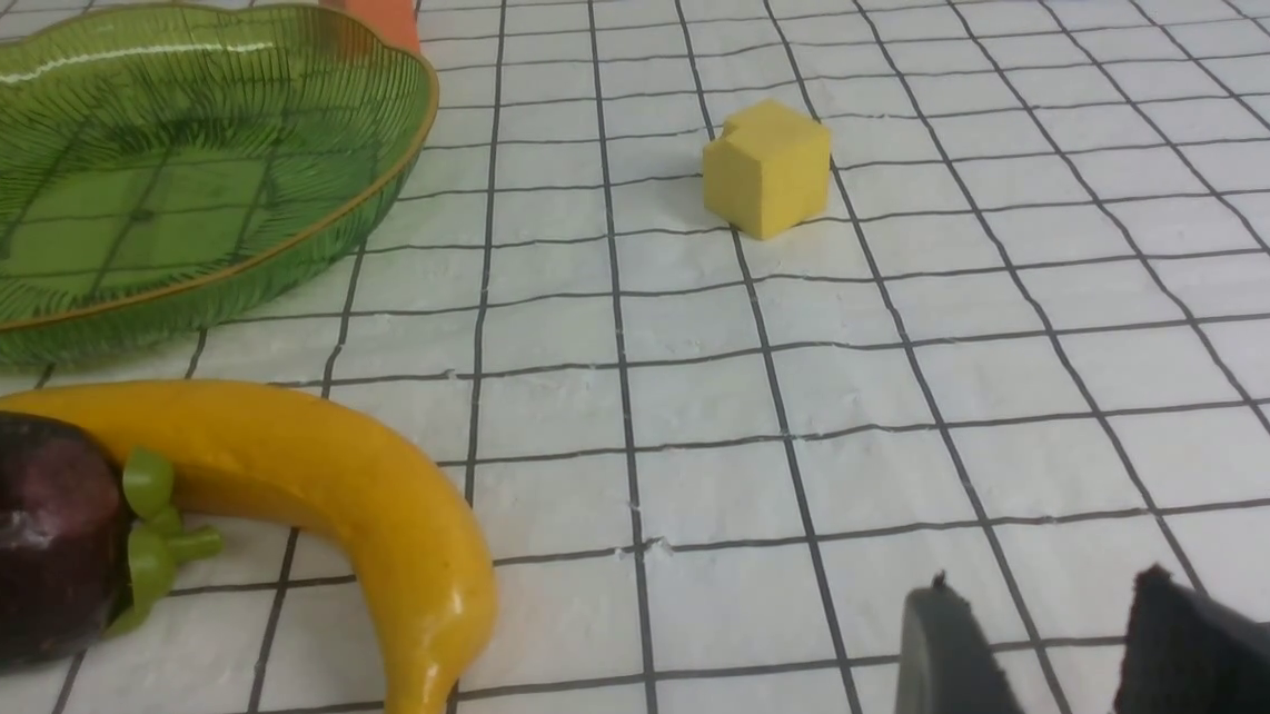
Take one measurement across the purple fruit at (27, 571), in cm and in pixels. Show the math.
Actual size ≈ 5.9 cm
Edge pixels: (27, 415), (27, 664)
Apparent size = 664 − 415 = 249 px
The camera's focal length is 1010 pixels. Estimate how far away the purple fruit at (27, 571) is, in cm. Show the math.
Distance = focal length × actual size ÷ apparent size = 1010 × 5.9 ÷ 249 = 23.9 cm
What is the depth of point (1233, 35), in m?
0.501
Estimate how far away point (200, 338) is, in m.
0.355
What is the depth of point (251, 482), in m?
0.265
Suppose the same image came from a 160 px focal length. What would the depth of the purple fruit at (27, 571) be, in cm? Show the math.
Distance = focal length × actual size ÷ apparent size = 160 × 5.9 ÷ 249 = 3.8 cm
